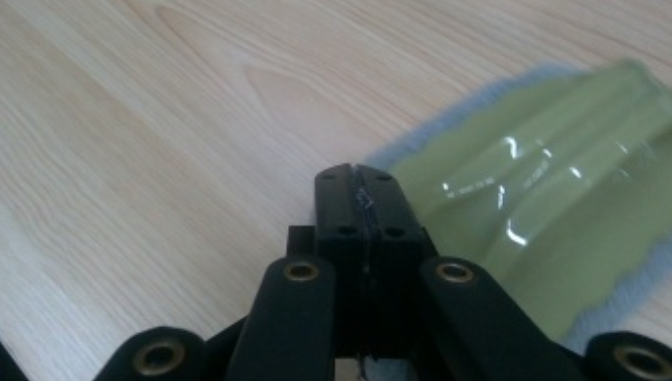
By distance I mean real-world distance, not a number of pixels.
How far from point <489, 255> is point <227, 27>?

roughly 5.8 inches

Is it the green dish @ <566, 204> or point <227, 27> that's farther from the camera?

point <227, 27>

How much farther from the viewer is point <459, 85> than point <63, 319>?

roughly 2.3 inches

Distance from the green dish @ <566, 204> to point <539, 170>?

roughly 0.5 inches

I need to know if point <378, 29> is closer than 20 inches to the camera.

yes

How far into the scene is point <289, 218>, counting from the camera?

roughly 5.9 inches

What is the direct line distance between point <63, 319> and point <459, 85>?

roughly 6.6 inches

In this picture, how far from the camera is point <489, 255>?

roughly 5.2 inches

